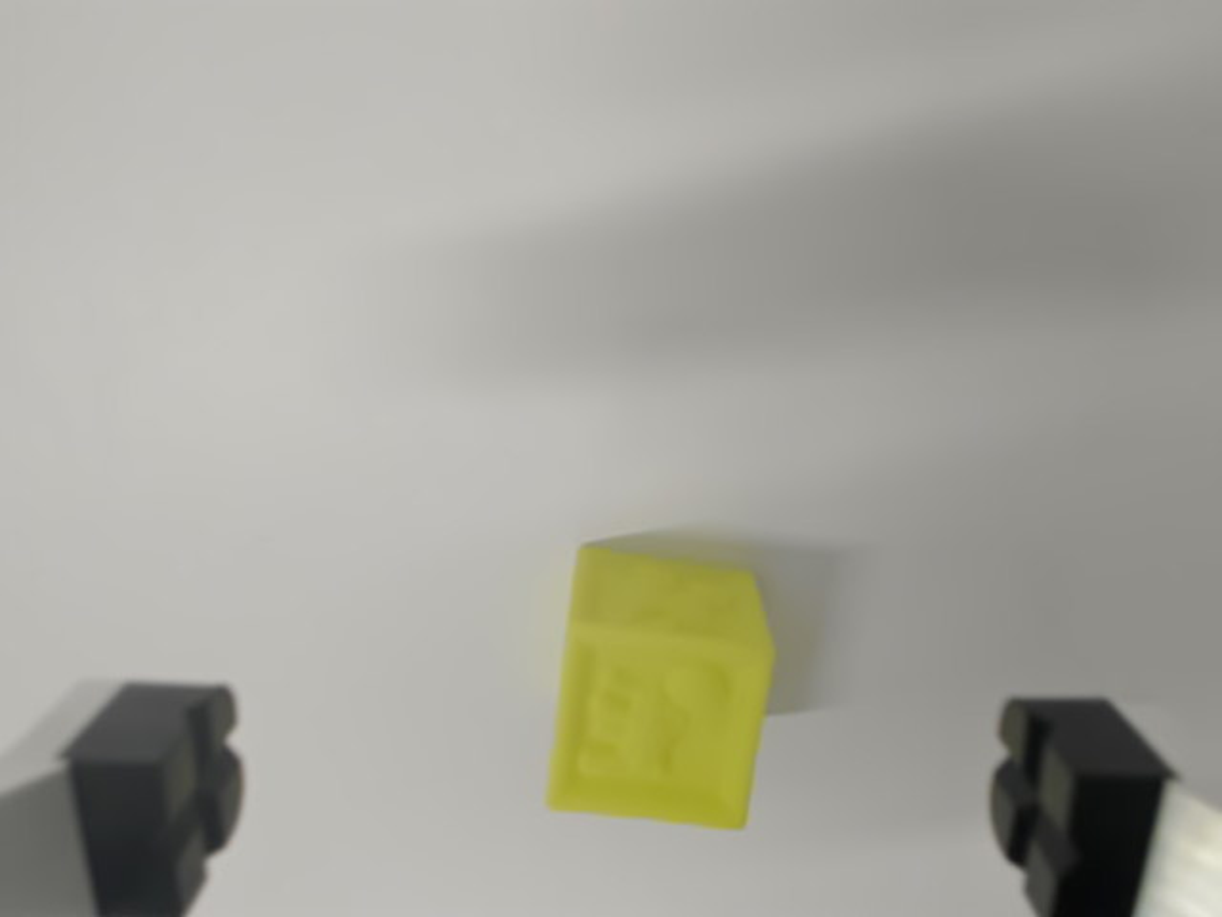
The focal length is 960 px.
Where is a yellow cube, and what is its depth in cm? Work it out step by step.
Location: (669, 654)
Opposite edges: (649, 816), (681, 562)
Size in the image = sqrt((681 - 649)**2 + (816 - 562)**2) = 256 px
Physical size ~ 7.2 cm
Distance = focal length * physical size / size in the image = 960 * 7.2 / 256 = 27.0 cm
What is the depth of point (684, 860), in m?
0.322
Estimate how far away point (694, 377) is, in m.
0.281
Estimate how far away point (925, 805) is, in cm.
31.5
